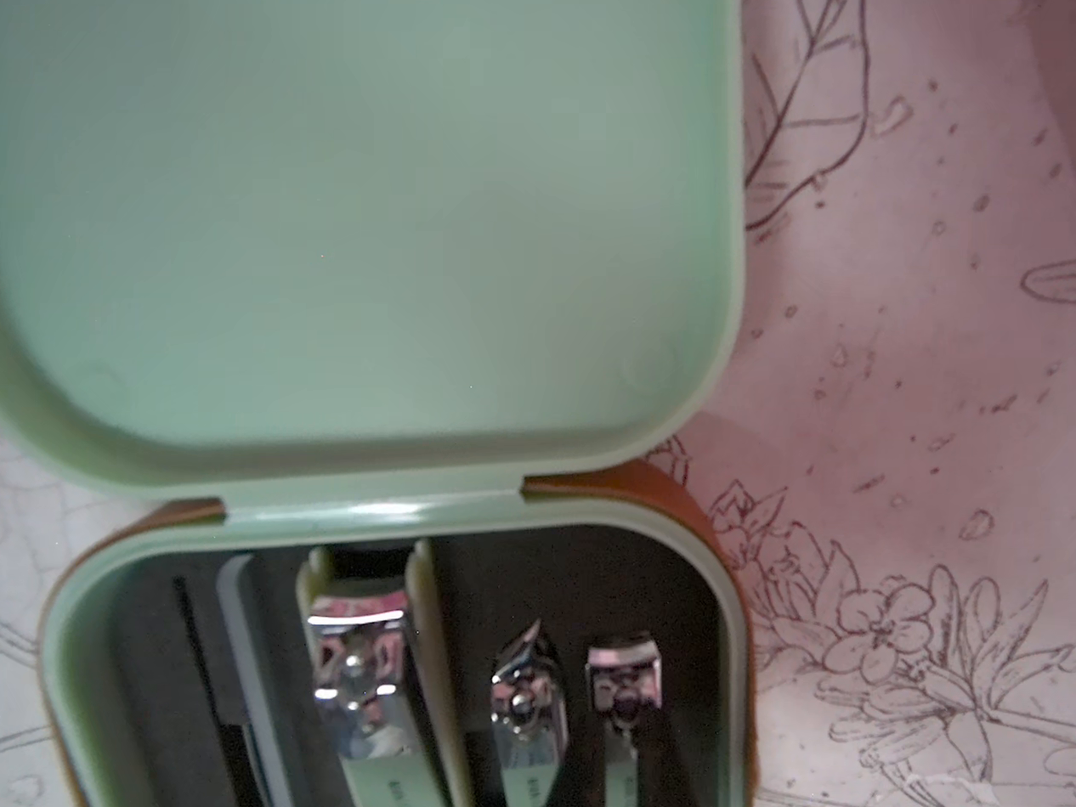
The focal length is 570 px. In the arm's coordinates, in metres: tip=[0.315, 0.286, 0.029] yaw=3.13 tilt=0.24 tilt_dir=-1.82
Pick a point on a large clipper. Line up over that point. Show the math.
Large clipper: pixel (382, 717)
Going straight down, the gripper lands at: (619, 670)
Error right in the image: about -0.037 m
Error up in the image: about 0.009 m (measured parallel to the ground, though from here the point appears below the landing spot)
Image right, in the arm's axes = (cos(yaw), sin(yaw)) = (cos(3.13), sin(3.13)) = (-1.000, 0.012)
Image up, in the arm's axes = (-sin(yaw), cos(yaw)) = (-0.012, -1.000)
Move = error right * image right + error up * image up = -0.037 * (-1.000, 0.012) + 0.009 * (-0.012, -1.000) = (0.037, -0.009) m
Target = tip + move = (0.315, 0.286) + (0.037, -0.009) = (0.352, 0.277) m
Distance to move = sqrt(0.037^2 + (-0.009)^2) = 0.038 m
Lined up already (within 0.02 m)? 0.038 >= 0.02, so no
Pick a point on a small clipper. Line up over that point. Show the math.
Small clipper: pixel (623, 673)
Going straight down, the gripper lands at: (619, 670)
Error right in the image: about 0.000 m
Error up in the image: about 0.012 m
Image right, in the arm's axes = (cos(yaw), sin(yaw)) = (cos(3.13), sin(3.13)) = (-1.000, 0.012)
Image up, in the arm's axes = (-sin(yaw), cos(yaw)) = (-0.012, -1.000)
Move = error right * image right + error up * image up = 0.000 * (-1.000, 0.012) + 0.012 * (-0.012, -1.000) = (0.000, -0.012) m
Target = tip + move = (0.315, 0.286) + (0.000, -0.012) = (0.315, 0.274) m
Distance to move = sqrt(0.000^2 + (-0.012)^2) = 0.012 m
Lined up already (within 0.02 m)? 0.012 < 0.02, so yes
